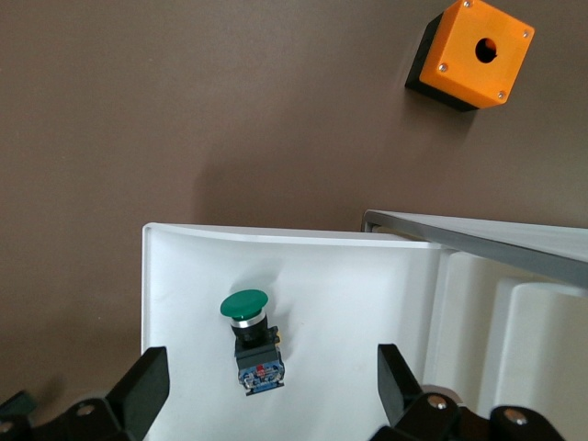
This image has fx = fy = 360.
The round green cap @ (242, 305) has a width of 3.6 cm.
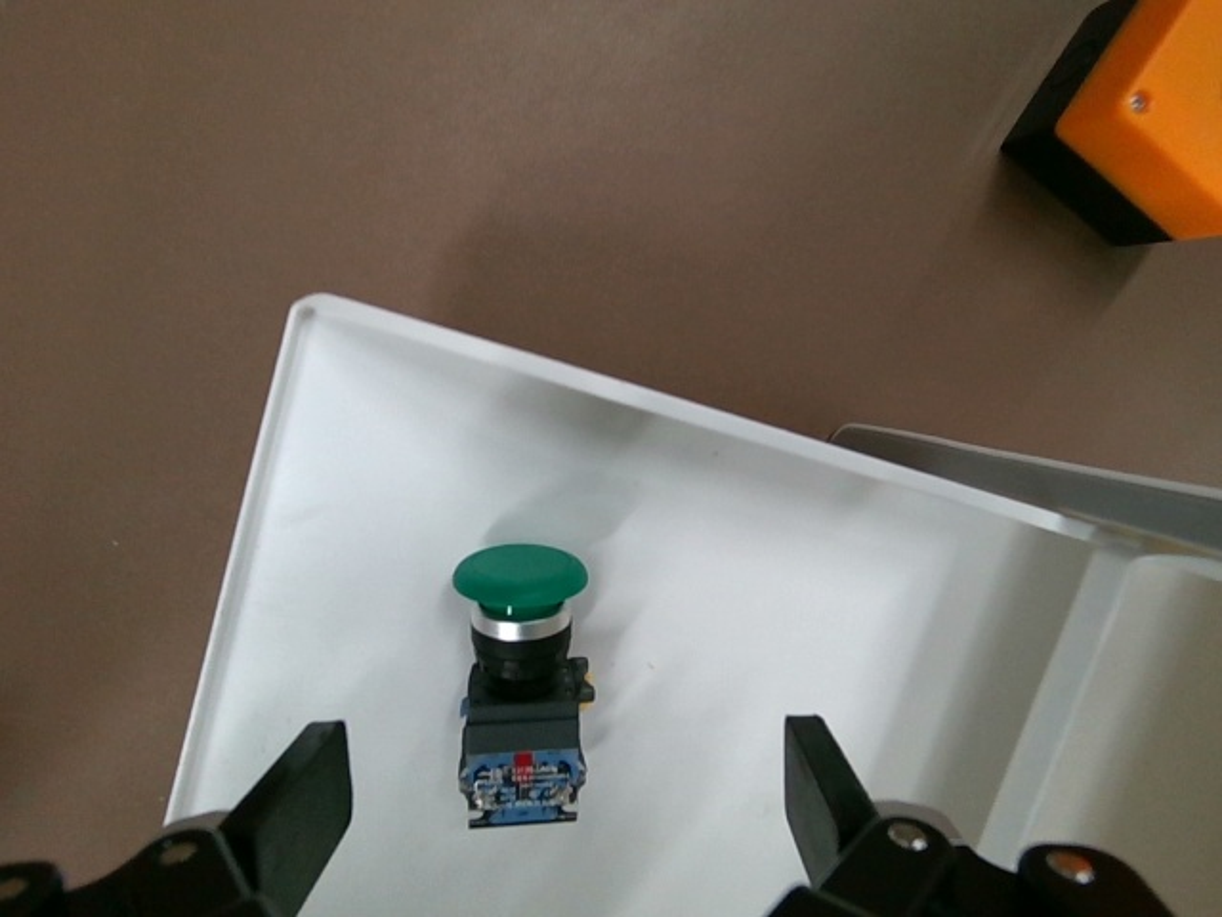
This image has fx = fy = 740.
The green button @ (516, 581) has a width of 3.8 cm.
